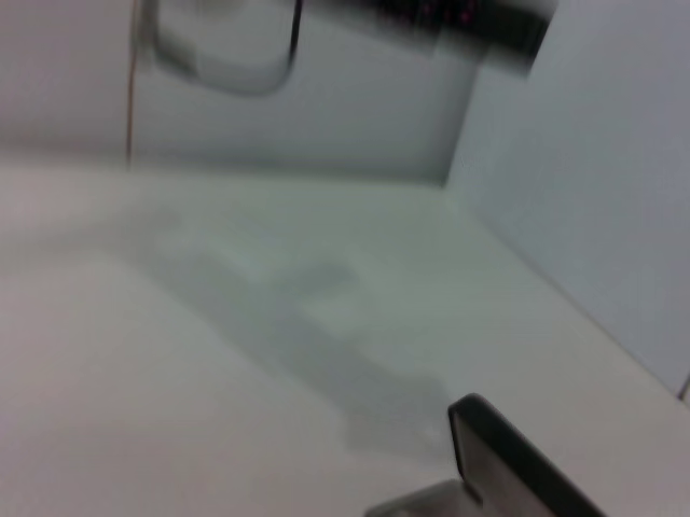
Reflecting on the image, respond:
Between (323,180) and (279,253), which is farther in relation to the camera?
(323,180)

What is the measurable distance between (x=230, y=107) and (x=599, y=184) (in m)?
0.386

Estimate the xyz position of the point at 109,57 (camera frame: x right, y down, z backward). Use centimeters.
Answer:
(-23.8, -19.9, -64.6)

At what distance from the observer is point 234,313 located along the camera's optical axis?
48.1 cm

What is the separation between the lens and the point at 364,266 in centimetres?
59.4

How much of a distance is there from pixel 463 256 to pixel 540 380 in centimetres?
19.9

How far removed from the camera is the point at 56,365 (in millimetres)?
393

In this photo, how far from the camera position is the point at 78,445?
0.342 metres

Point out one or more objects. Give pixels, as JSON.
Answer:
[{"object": "case", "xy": [507, 464]}]

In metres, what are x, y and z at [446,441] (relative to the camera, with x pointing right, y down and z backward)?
(0.058, 0.111, -0.401)

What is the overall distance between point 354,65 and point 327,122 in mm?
70

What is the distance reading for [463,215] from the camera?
0.769 metres

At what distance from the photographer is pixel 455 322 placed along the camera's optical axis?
1.764 feet

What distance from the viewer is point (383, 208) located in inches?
29.02

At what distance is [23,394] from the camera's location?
36.6cm

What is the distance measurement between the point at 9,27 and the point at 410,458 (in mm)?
533

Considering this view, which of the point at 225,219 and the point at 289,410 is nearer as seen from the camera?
the point at 289,410

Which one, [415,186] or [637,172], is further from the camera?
[415,186]
